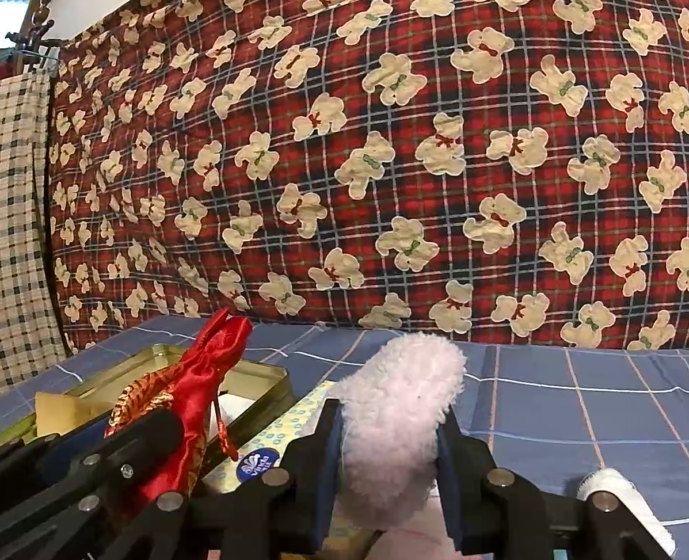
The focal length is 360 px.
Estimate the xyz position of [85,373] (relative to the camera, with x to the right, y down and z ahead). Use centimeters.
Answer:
(-37.8, 11.8, 39.5)

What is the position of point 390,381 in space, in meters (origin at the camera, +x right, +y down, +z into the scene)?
(0.014, 0.031, 0.104)

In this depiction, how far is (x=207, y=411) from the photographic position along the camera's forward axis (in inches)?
5.58

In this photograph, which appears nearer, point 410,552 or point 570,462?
point 410,552

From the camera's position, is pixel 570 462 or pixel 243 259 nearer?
pixel 570 462

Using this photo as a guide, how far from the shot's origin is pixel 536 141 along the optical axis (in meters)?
0.34

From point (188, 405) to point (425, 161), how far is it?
1.165 feet

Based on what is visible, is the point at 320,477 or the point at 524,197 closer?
the point at 320,477

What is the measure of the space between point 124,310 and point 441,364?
0.83 meters

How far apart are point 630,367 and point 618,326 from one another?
0.07 meters

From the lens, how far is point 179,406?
0.431 ft

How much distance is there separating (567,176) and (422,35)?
9.41 inches

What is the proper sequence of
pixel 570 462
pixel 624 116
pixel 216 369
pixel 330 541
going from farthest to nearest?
1. pixel 624 116
2. pixel 570 462
3. pixel 216 369
4. pixel 330 541

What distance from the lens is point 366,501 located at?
0.300 feet

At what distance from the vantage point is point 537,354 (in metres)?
0.37

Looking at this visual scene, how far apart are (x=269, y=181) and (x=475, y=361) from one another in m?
0.35

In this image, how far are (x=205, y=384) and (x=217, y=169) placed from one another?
1.383ft

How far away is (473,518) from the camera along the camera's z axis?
0.195 feet

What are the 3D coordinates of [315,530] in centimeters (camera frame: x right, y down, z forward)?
(-0.8, 5.2, 6.1)

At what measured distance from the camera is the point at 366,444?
93 mm

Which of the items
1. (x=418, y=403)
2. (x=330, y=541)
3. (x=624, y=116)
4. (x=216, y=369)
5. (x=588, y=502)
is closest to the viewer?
(x=588, y=502)

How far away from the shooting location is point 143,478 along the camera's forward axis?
0.10 m

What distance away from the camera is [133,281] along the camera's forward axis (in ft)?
2.29
